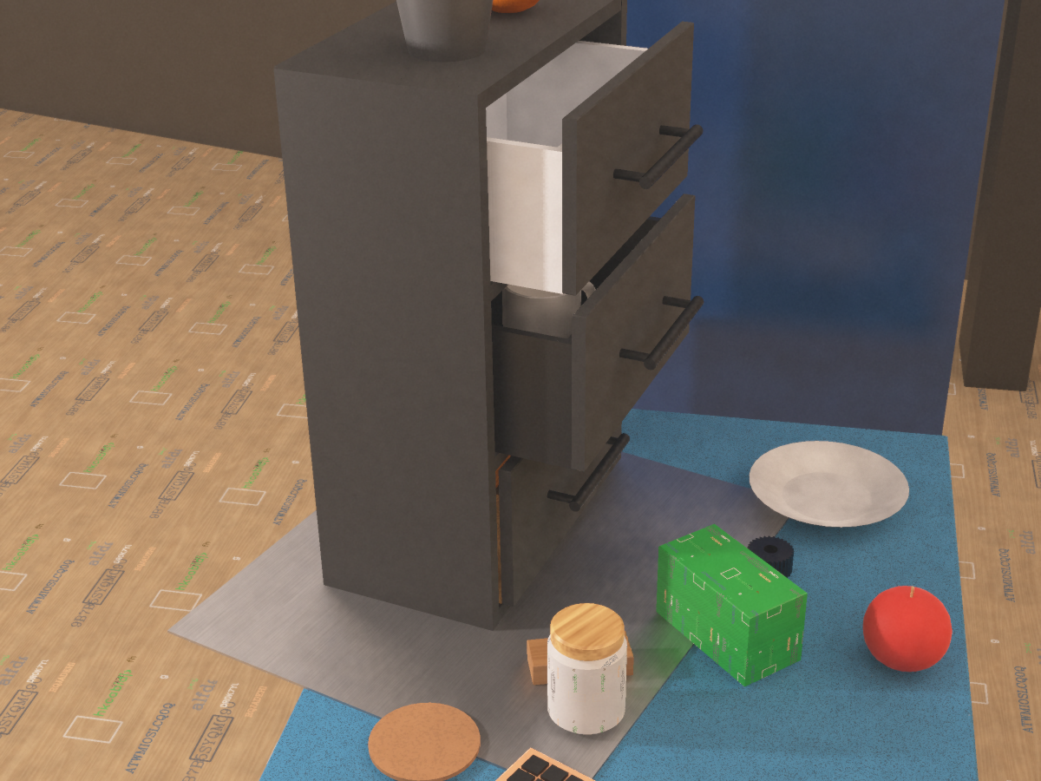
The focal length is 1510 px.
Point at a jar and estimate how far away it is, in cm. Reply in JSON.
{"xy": [586, 668], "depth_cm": 121.4}
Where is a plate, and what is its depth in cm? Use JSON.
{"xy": [828, 483], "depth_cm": 157.2}
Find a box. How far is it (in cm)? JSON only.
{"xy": [730, 604], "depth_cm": 128.5}
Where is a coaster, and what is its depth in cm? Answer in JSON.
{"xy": [424, 743], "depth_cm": 124.3}
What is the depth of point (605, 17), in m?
1.342
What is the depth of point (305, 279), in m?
1.276
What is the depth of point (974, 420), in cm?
353.5
